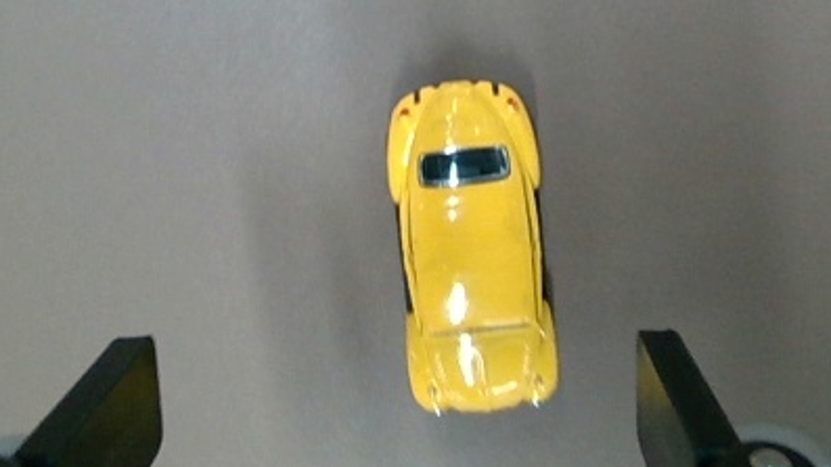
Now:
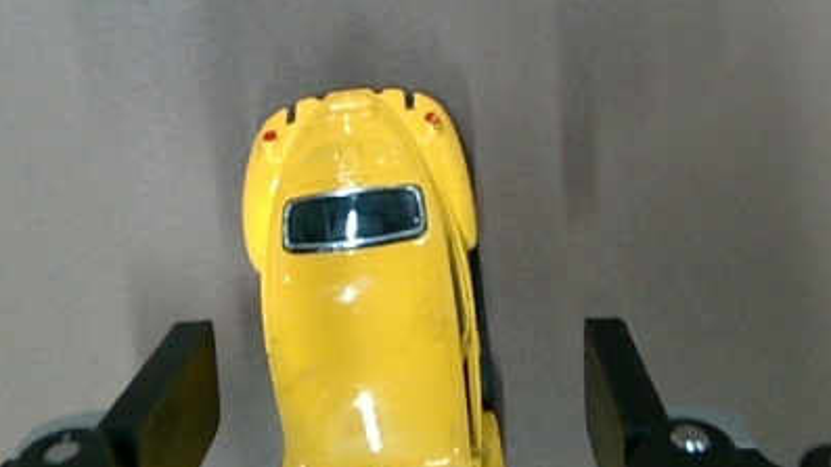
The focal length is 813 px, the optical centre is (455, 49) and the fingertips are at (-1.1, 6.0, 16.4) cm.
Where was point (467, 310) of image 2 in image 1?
[534, 229]
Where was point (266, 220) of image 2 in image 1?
[405, 166]
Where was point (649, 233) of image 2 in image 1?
[658, 179]
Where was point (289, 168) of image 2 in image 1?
[419, 134]
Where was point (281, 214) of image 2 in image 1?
[416, 163]
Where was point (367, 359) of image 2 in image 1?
[467, 257]
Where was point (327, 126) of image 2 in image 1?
[442, 106]
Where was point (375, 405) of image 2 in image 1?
[472, 288]
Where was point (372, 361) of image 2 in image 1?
[471, 259]
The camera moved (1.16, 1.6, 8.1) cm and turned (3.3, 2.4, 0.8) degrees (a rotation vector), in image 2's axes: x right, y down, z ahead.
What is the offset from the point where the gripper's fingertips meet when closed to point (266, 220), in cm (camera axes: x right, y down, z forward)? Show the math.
Match in image 1: (405, 166)
Lens distortion: small
Without the rotation = (405, 166) rotated by (-3.3, -2.4, -0.8) degrees = (372, 216)
Disparity in x = 372 - 266 = 106 px
Pixels from centre = 372 - 455 = -83 px
Depth = (focal length · move right - pixels from centre · move ahead) / disparity = (813 · 1.16 - (-83) · 8.1) / 106 = (943.08 - (-672.3)) / 106 = 1615.38 / 106 = 15.2 cm
Right of the camera = (x - centre x) · depth / focal length = (266 - 455) · 15.2 / 813 = -3.5 cm
Down from the camera = (y - centre y) · depth / focal length = (220 - 49) · 15.2 / 813 = 3.2 cm
From the fingertips = (right, down, depth) - fingertips = (-3.5, 3.2, 15.2) - (-1.1, 6.0, 16.4) = (-2.4, -2.8, -1.2) cm
Between the fingers? no
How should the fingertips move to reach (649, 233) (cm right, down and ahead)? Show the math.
Match in image 1: (658, 179)
Lens distortion: small
Without the rotation = (658, 179) rotated by (-3.3, -2.4, -0.8) degrees = (626, 223)
Disparity in x = 626 - 649 = -23 px
Pixels from centre = 626 - 455 = 171 px
Depth = (focal length · move right - pixels from centre · move ahead) / disparity = (813 · 1.16 - 171 · 8.1) / (-23) = (943.08 - 1385.1) / (-23) = -442.02 / (-23) = 19.2 cm
Right of the camera = (x - centre x) · depth / focal length = (649 - 455) · 19.2 / 813 = 4.6 cm
Down from the camera = (y - centre y) · depth / focal length = (233 - 49) · 19.2 / 813 = 4.3 cm
From the fingertips = (right, down, depth) - fingertips = (4.6, 4.3, 19.2) - (-1.1, 6.0, 16.4) = (5.7, -1.7, 2.8) cm
Between the fingers? no
